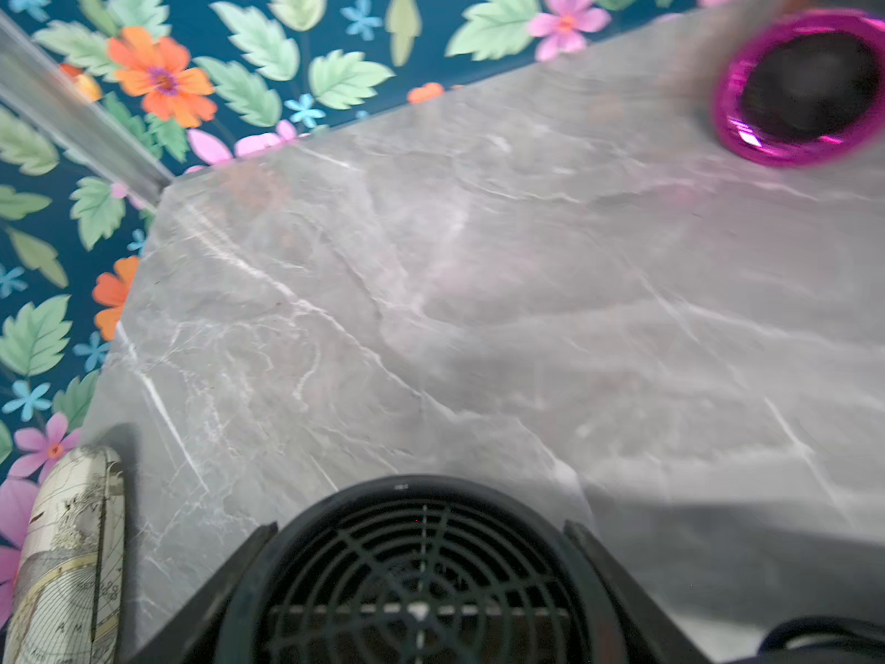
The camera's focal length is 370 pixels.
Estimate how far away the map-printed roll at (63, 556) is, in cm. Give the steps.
Actual size ≈ 6.0 cm
Endpoints: (23, 550), (123, 566)
Apparent size = √((123 - 23)² + (566 - 550)²) = 101 px
Distance from the camera = focal length × actual size / apparent size = 370 × 6.0 / 101 = 22.0 cm
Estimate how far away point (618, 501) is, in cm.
17.9
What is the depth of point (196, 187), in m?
0.407
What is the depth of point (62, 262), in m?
0.367
